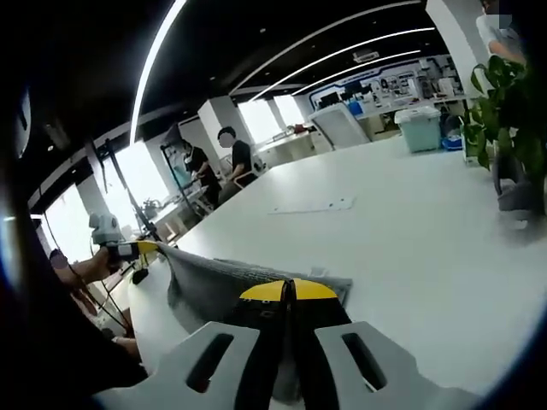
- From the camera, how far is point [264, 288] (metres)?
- The distance from the camera to point [264, 288] is 0.092 metres.
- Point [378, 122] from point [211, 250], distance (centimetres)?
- Point [211, 250] lies at a distance from point [378, 122] of about 480.4 centimetres.
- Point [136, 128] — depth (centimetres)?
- The camera is separated from point [136, 128] by 286.0 centimetres.
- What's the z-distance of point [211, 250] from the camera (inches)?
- The z-distance from the camera to point [211, 250] is 20.5 inches.
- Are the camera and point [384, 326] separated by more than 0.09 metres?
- Yes.
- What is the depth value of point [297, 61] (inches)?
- The distance from the camera to point [297, 61] is 158.6 inches.
